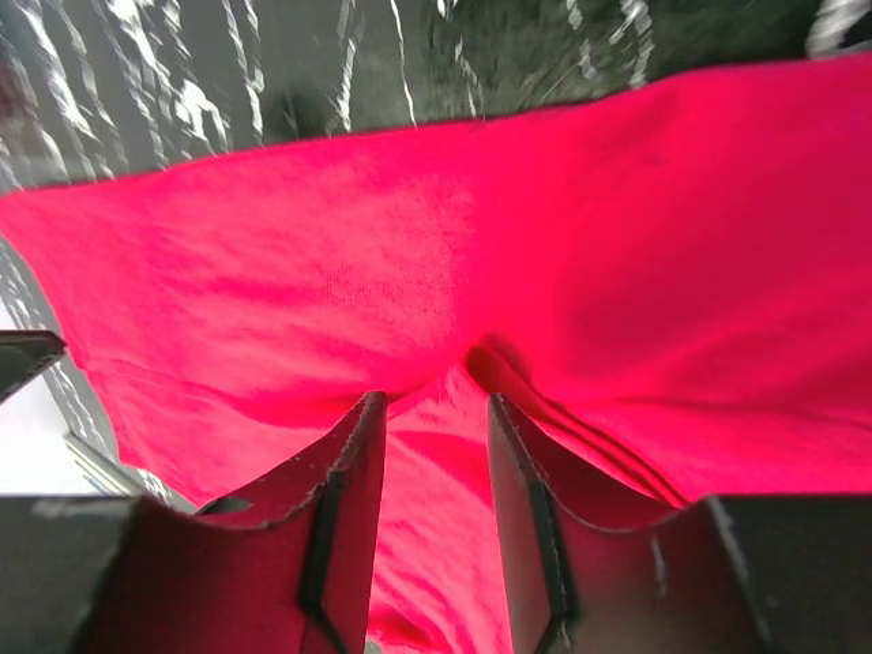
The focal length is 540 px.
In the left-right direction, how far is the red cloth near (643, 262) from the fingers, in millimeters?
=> Right 52 millimeters
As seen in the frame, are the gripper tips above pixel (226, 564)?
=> Yes
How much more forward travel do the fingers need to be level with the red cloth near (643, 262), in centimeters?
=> Roughly 1.8 centimeters
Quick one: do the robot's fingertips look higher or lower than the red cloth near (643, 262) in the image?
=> Lower
